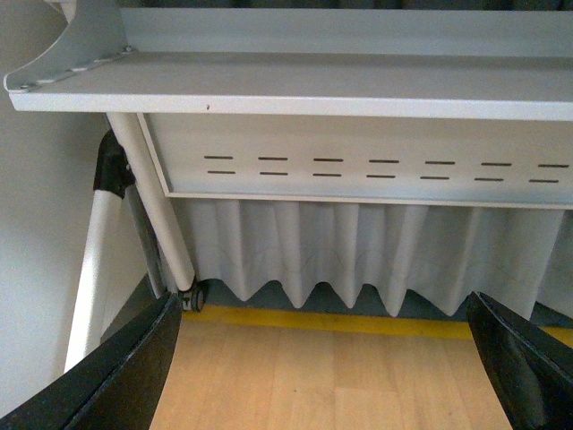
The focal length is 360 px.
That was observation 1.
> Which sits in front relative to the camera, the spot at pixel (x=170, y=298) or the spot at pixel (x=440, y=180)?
the spot at pixel (x=170, y=298)
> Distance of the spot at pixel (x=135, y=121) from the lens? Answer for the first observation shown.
about 0.539 metres
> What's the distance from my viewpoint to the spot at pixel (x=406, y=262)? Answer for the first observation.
about 0.727 metres
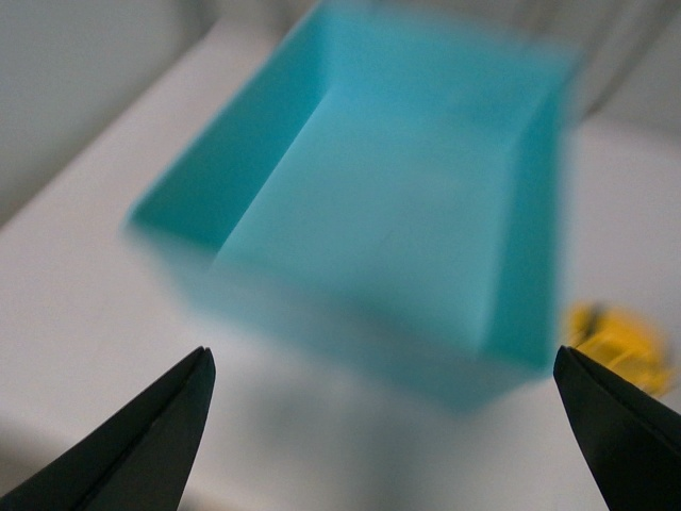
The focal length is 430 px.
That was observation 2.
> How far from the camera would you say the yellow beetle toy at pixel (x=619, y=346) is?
about 0.286 metres
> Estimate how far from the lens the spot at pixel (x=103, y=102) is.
about 0.408 metres
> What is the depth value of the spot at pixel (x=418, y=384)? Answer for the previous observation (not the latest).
about 0.671 metres
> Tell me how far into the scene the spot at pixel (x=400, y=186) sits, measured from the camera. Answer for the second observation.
about 0.405 metres
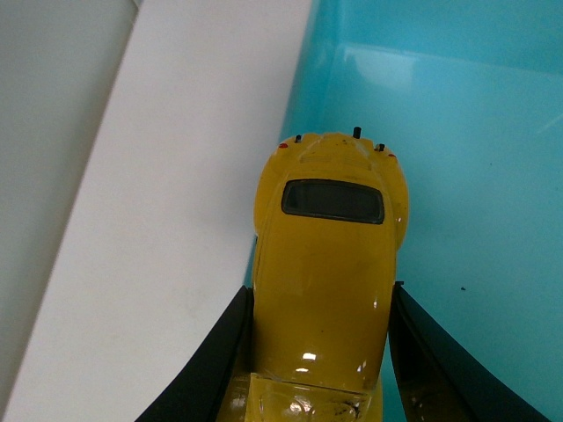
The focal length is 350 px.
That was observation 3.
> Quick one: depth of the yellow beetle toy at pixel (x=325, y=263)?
about 0.084 metres
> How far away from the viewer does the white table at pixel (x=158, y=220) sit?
about 0.267 metres
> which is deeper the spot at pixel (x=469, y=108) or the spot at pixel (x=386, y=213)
the spot at pixel (x=469, y=108)
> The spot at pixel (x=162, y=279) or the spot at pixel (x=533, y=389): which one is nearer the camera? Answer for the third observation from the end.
the spot at pixel (x=533, y=389)
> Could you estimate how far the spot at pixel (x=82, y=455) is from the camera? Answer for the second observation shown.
about 0.066 metres
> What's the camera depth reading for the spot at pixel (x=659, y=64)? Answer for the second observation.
about 0.418 metres
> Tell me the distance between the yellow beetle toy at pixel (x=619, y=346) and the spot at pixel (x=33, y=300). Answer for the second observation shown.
about 0.430 metres
